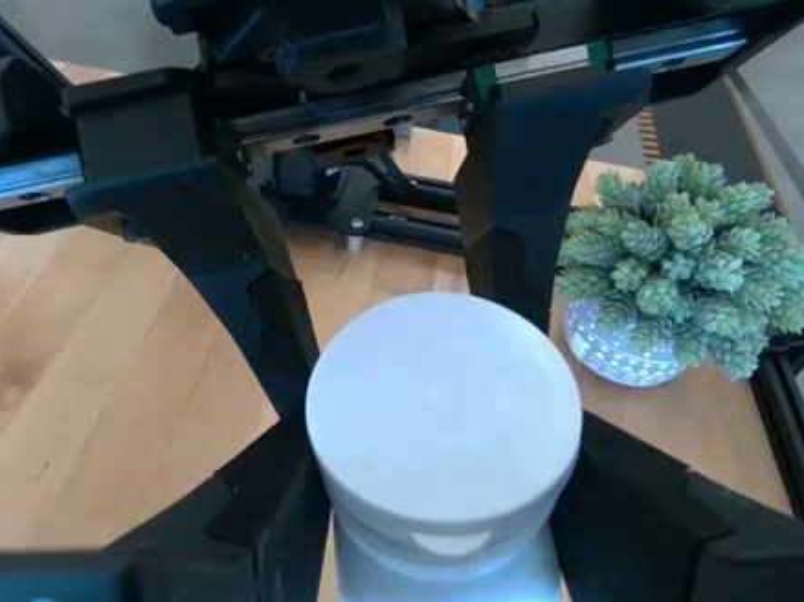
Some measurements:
Query: Current distance from fingertips to the white bottle at pixel (441, 404), in centimetres? Roughly is fine.
Result: 3 cm
